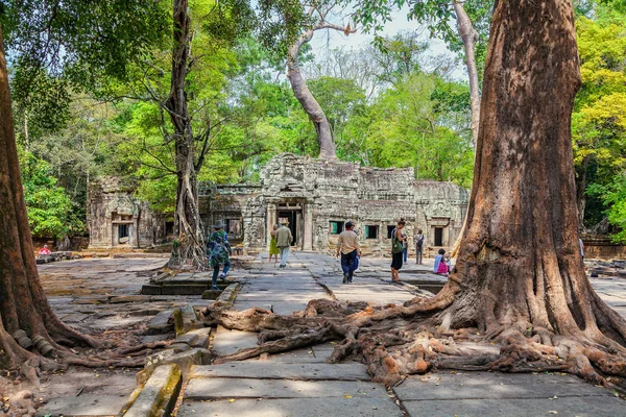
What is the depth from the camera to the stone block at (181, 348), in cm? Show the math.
Edge pixels: (169, 348), (191, 347)
True span parallel to the image plane ≈ 18.4 cm
Span in pixels = √((191 - 169)² + (348 - 347)²) = 22 px
Focal length ≈ 490 px
Depth = focal length × true span / span in pixels = 490 × 18.4 / 22 = 409.8 cm
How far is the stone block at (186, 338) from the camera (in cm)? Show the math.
Edge pixels: (173, 342), (198, 334)
True span parallel to the image plane ≈ 24.1 cm
Span in pixels = √((198 - 173)² + (342 - 334)²) = 26 px
Depth = focal length × true span / span in pixels = 490 × 24.1 / 26 = 454.2 cm
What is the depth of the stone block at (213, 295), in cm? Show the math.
Edge pixels: (201, 294), (220, 294)
True span parallel to the image plane ≈ 35.3 cm
Span in pixels = 220 - 201 = 19 px
Depth = focal length × true span / span in pixels = 490 × 35.3 / 19 = 910.4 cm
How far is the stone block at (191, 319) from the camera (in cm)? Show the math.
Edge pixels: (187, 304), (193, 329)
True span parallel to the image plane ≈ 29.5 cm
Span in pixels = √((193 - 187)² + (329 - 304)²) = 26 px
Depth = focal length × true span / span in pixels = 490 × 29.5 / 26 = 556.0 cm
